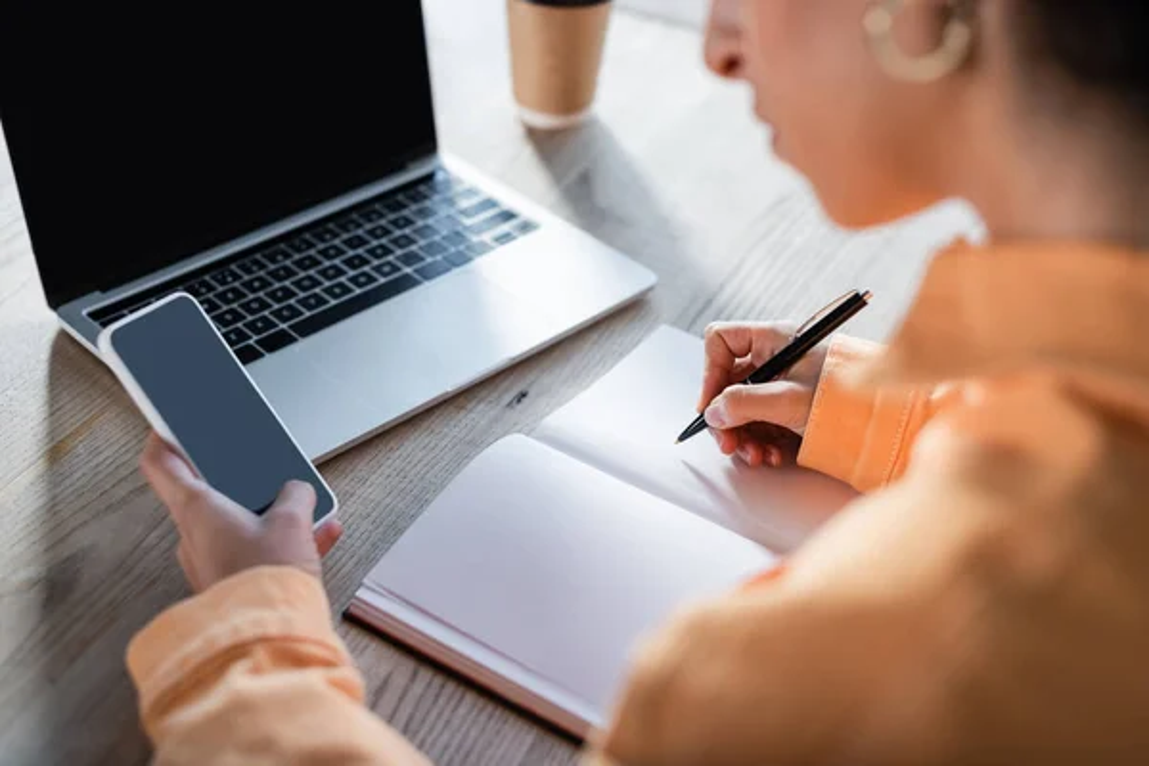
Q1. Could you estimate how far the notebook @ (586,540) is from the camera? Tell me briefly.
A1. The z-distance from the camera to the notebook @ (586,540) is 90.6 cm.

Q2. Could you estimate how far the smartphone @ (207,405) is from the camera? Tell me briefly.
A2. The z-distance from the camera to the smartphone @ (207,405) is 89.7 cm.

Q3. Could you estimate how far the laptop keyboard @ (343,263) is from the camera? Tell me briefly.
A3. The z-distance from the camera to the laptop keyboard @ (343,263) is 109.3 cm.

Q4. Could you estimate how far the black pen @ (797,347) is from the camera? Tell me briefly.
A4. The z-distance from the camera to the black pen @ (797,347) is 99.6 cm.

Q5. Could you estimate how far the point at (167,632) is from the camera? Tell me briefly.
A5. The z-distance from the camera to the point at (167,632) is 81.8 cm.

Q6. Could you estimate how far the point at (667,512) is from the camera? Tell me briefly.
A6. The z-distance from the camera to the point at (667,512) is 92.7 cm.

